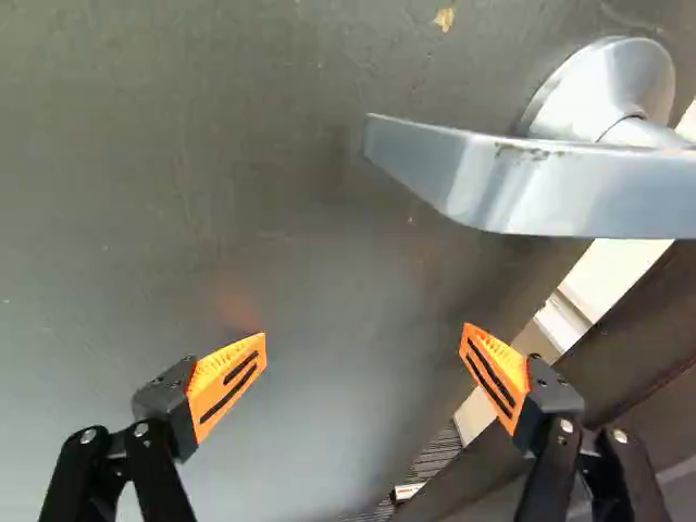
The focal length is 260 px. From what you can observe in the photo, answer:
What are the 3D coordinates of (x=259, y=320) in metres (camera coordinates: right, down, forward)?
(-0.075, 0.038, 0.199)

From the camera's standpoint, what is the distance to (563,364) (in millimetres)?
214

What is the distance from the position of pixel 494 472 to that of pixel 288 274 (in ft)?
0.98

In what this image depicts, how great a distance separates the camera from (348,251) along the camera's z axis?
7.29 inches

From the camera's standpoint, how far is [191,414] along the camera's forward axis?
0.11 m

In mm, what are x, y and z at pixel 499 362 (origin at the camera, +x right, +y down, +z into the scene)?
(75, 48, 136)

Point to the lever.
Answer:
(532, 181)

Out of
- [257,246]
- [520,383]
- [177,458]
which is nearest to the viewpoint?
[177,458]

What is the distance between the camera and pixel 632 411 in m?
0.15

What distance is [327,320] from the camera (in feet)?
0.70

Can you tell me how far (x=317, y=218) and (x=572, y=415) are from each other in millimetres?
161

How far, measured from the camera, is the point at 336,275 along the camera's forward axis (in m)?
0.19

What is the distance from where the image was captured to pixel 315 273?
18.9 cm

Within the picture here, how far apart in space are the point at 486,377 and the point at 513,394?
2.6 centimetres

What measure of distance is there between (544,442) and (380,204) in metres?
0.14

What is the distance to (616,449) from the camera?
9.2cm

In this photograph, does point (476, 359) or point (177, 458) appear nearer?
point (177, 458)

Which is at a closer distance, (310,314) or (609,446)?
(609,446)
